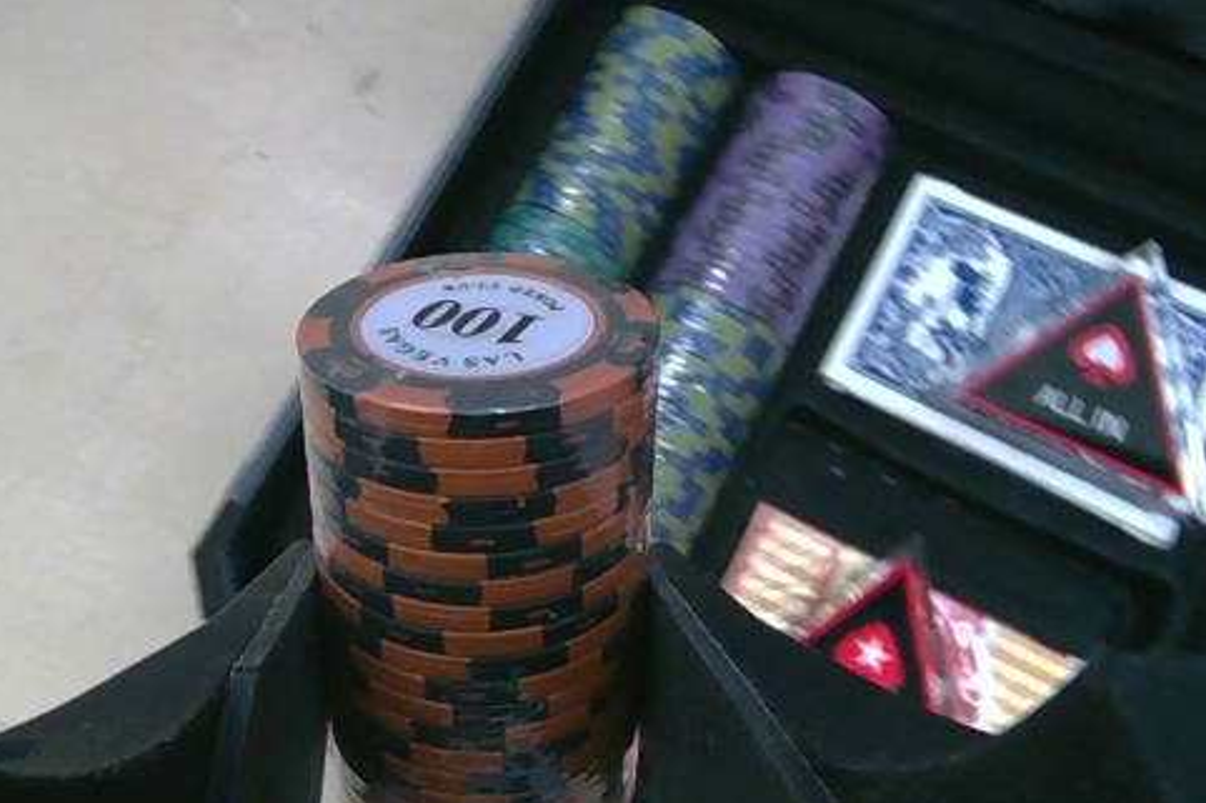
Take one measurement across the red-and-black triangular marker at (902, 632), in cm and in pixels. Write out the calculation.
Physical span: about 2.7 cm
Opposite edges: (856, 588), (946, 674)
Span in pixels = sqrt((946 - 856)^2 + (674 - 588)^2) = 124 px
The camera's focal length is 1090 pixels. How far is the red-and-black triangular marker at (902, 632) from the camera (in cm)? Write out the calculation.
Distance = focal length * physical span / span in pixels = 1090 * 2.7 / 124 = 23.7 cm
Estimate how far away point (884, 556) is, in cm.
26.6
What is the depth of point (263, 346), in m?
0.33
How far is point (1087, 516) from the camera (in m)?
0.27
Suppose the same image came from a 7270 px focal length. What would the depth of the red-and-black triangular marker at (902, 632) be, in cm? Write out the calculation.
Distance = focal length * physical span / span in pixels = 7270 * 2.7 / 124 = 158.3 cm
